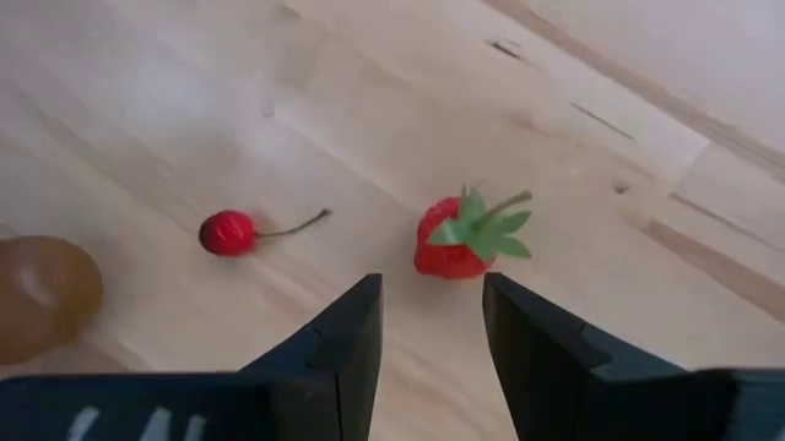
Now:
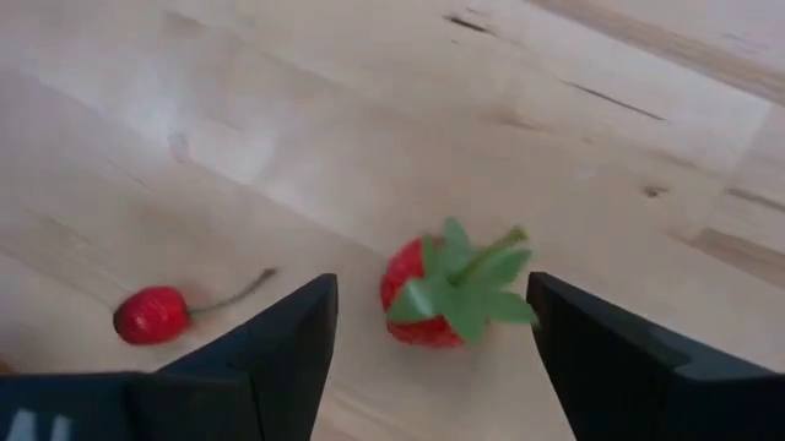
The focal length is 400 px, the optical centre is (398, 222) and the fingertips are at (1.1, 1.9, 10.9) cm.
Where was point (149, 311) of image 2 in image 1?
[227, 229]
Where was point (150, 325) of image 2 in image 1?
[228, 240]
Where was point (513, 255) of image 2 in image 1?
[518, 213]
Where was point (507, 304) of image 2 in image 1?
[510, 246]
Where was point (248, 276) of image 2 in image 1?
[306, 212]
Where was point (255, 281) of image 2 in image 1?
[313, 218]
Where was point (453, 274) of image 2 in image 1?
[474, 221]
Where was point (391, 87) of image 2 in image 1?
[438, 86]
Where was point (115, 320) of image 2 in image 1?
[201, 232]
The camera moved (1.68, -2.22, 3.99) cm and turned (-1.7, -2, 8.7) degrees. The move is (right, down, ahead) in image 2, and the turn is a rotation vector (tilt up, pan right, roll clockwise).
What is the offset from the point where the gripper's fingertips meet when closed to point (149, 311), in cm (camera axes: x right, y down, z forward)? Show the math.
Same point in image 1: (227, 229)
Lens distortion: small
With the camera's turn undone = (227, 229) rotated by (1.7, 2, -8.7) degrees = (245, 242)
Parallax in x = 245 − 149 = 96 px
Pixels from centre = 245 − 398 = -153 px
Depth = (focal length × move right − pixels from centre × move ahead) / parallax = (400 × 1.68 − (-153) × 3.99) / 96 = (672 − (-610.47)) / 96 = 1282.47 / 96 = 13.4 cm
Right of the camera = (x − centre x) × depth / focal length = (149 − 398) × 13.4 / 400 = -8.3 cm
Down from the camera = (y − centre y) × depth / focal length = (311 − 222) × 13.4 / 400 = 3.0 cm
Offset = (right, down, depth) − fingertips = (-8.3, 3.0, 13.4) − (1.1, 1.9, 10.9) = (-9.4, 1.1, 2.5) cm
Would the fingertips close on that exact spot? no
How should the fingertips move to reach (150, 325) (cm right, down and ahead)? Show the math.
Same point in image 1: (228, 240)
Lens distortion: small
With the camera's turn undone = (228, 240) rotated by (1.7, 2, -8.7) degrees = (248, 252)
Parallax in x = 248 − 150 = 98 px
Pixels from centre = 248 − 398 = -150 px
Depth = (focal length × move right − pixels from centre × move ahead) / parallax = (400 × 1.68 − (-150) × 3.99) / 98 = (672 − (-598.5)) / 98 = 1270.5 / 98 = 13.0 cm
Right of the camera = (x − centre x) × depth / focal length = (150 − 398) × 13.0 / 400 = -8.1 cm
Down from the camera = (y − centre y) × depth / focal length = (325 − 222) × 13.0 / 400 = 3.3 cm
Offset = (right, down, depth) − fingertips = (-8.1, 3.3, 13.0) − (1.1, 1.9, 10.9) = (-9.2, 1.4, 2.1) cm
Would the fingertips close on that exact spot? no
